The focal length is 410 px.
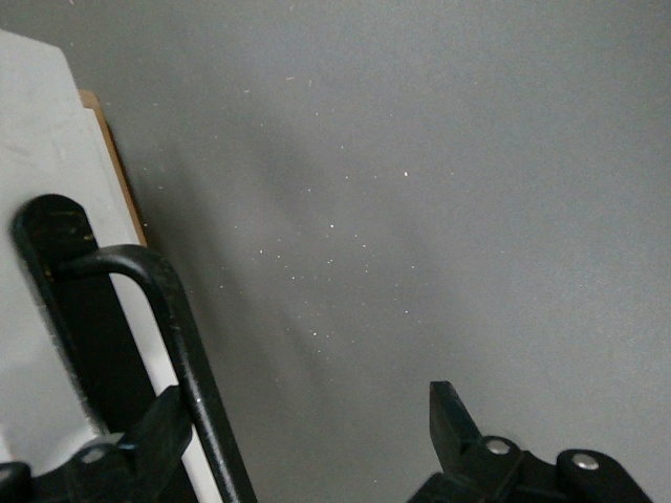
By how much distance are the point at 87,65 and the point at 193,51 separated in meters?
0.075

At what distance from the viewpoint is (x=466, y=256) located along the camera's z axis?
0.901 feet

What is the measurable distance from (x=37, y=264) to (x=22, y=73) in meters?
0.079

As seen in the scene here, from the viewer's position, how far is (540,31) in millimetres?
234

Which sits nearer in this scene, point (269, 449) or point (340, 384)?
point (340, 384)

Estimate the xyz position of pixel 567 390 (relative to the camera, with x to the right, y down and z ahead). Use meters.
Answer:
(0.166, 0.098, 0.293)

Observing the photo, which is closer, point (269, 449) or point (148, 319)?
point (148, 319)

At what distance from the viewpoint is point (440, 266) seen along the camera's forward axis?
10.96 inches

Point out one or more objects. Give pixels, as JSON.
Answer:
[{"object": "black wire handle", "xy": [179, 347]}]

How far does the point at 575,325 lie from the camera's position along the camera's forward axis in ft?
0.916

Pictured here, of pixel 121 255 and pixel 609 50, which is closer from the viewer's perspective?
pixel 121 255

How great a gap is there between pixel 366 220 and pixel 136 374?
165 mm

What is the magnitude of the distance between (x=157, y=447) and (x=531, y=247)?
242mm

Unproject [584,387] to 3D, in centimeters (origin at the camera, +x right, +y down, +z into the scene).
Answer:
(17.7, 9.5, 29.0)

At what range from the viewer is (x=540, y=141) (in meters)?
0.250

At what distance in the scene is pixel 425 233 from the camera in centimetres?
27.3

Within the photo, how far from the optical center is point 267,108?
0.263 m

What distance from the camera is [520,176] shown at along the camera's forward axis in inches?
10.12
